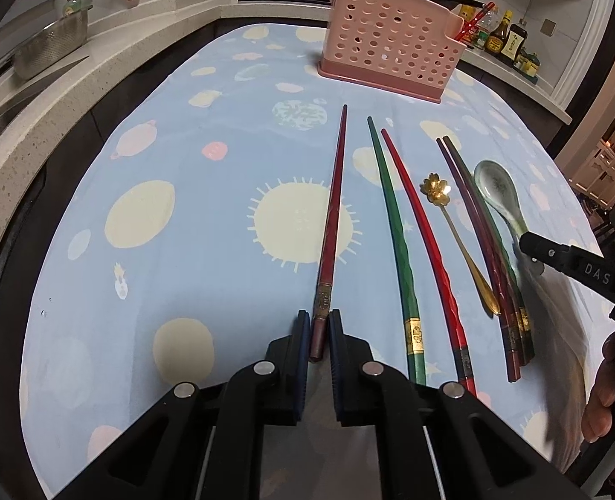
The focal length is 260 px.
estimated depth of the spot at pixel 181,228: 14.3 centimeters.
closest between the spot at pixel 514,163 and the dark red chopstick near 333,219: The dark red chopstick near 333,219.
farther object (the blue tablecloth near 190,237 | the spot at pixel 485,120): The spot at pixel 485,120.
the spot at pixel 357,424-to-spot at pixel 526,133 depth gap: 28.8 centimeters.
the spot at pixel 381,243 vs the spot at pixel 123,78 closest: The spot at pixel 381,243.
